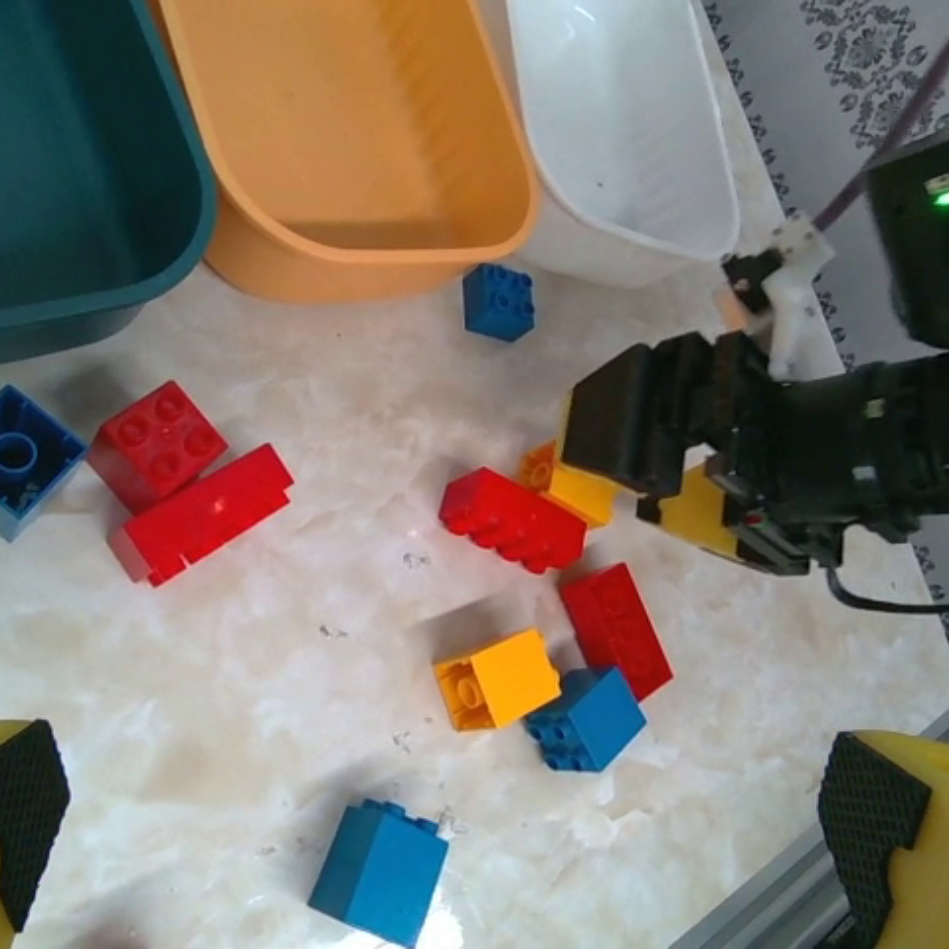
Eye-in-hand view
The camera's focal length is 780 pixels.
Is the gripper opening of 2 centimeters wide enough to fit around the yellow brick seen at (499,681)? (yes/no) No
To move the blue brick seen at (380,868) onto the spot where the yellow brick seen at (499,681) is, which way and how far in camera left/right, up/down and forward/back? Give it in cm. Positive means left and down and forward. -4.6, -5.6, 4.7
